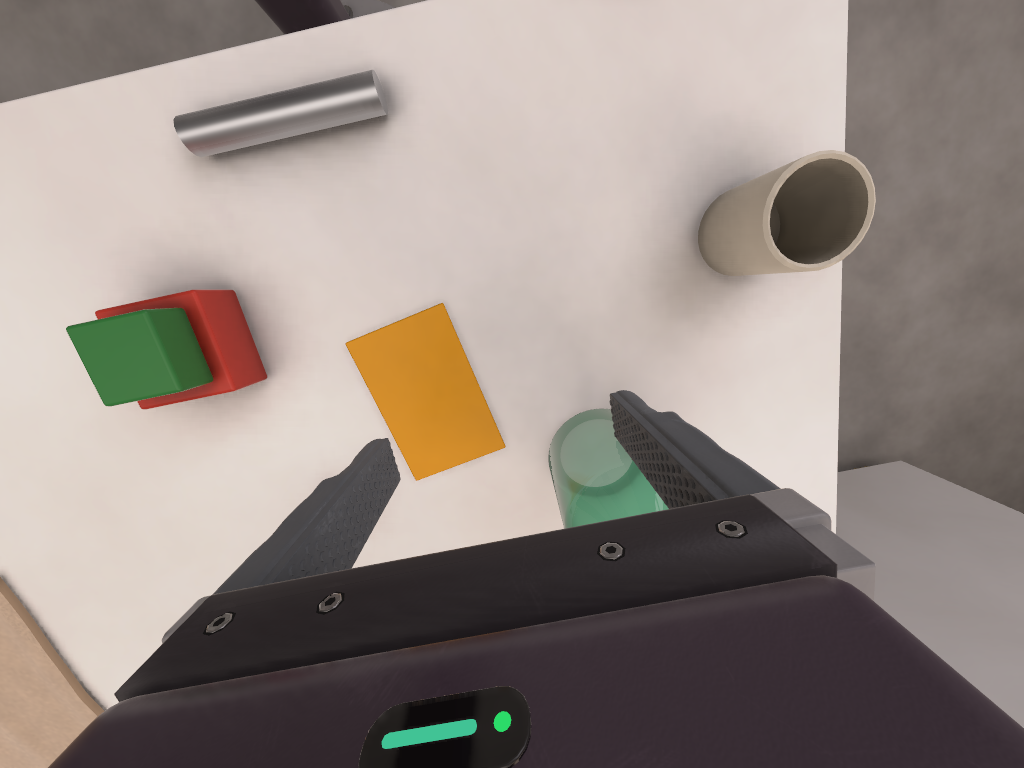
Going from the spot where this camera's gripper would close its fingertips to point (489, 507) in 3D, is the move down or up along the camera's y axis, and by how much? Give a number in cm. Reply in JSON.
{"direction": "down", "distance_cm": 5.8}

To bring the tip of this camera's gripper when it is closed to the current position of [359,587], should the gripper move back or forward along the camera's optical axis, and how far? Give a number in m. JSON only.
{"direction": "back", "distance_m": 0.116}

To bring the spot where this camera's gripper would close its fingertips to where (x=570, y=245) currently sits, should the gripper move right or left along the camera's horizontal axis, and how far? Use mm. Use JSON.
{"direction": "right", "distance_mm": 38}

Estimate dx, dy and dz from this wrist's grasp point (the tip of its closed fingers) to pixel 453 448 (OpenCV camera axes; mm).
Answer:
(-33, 15, 55)

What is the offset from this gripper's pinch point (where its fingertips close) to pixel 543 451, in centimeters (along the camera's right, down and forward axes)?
(2.6, 1.8, 5.9)

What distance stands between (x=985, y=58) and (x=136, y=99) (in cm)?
152.5

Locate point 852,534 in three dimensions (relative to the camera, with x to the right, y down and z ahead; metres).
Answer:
(0.753, 0.333, 0.809)

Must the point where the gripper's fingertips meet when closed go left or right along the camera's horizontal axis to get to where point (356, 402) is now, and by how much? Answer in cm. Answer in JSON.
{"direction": "left", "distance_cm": 9.4}

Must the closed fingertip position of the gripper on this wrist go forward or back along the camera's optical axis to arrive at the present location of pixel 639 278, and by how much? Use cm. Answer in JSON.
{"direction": "forward", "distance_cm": 3.2}

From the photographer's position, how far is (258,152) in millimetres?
197

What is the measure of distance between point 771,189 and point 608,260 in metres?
0.080

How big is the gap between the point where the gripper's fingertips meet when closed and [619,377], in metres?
0.092

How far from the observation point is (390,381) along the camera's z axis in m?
0.227

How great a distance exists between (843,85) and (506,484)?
293 mm

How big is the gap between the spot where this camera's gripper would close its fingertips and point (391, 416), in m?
0.087

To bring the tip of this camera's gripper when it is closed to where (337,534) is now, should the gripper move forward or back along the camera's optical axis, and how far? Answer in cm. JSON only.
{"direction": "back", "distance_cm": 6.0}

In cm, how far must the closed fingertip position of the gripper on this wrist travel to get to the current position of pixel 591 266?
11.2

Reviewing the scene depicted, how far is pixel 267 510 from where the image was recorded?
0.822 feet

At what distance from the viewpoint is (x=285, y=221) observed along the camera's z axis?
0.673ft

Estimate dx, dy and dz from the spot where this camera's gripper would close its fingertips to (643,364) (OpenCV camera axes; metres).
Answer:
(0.087, -0.039, 0.045)
